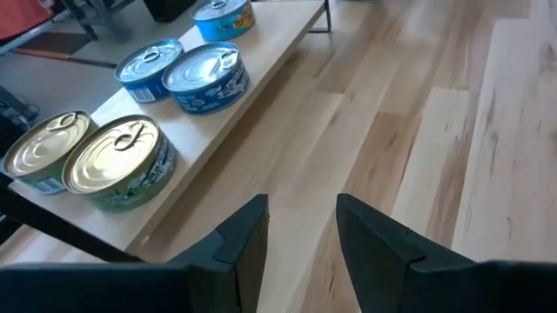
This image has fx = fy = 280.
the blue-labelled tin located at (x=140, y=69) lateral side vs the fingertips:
left
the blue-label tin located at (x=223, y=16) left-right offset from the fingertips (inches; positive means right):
-3.4
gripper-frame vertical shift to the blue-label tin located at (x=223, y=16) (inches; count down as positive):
-4.1
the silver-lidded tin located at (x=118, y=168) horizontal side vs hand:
left
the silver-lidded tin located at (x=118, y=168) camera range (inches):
8.6
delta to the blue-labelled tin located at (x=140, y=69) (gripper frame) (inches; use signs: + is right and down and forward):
[-6.7, -1.7, 9.3]
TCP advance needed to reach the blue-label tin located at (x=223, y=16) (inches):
12.1
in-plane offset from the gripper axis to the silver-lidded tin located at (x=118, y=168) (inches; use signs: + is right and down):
[-5.4, 1.0]
